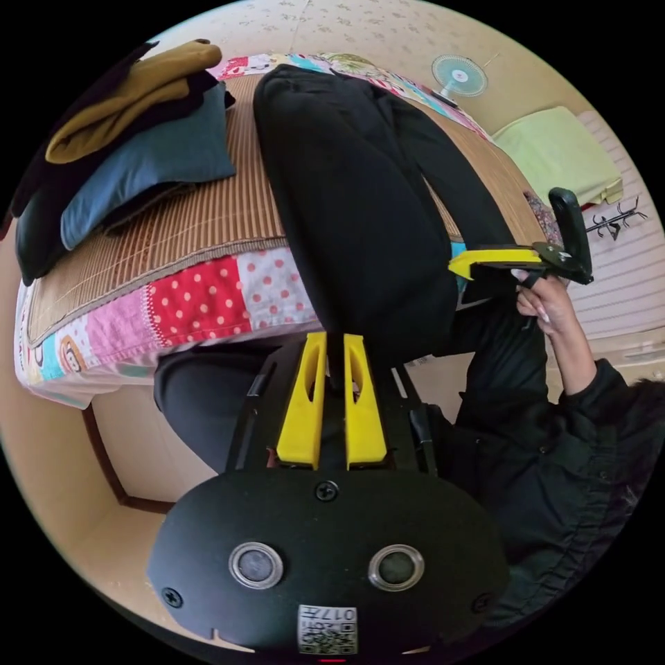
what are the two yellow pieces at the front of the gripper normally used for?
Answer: gripping or pinching things
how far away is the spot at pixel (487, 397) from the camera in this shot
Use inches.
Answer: About 15.5 in from the camera.
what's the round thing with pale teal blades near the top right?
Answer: an electric fan
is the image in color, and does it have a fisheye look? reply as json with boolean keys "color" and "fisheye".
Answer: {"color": true, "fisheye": true}
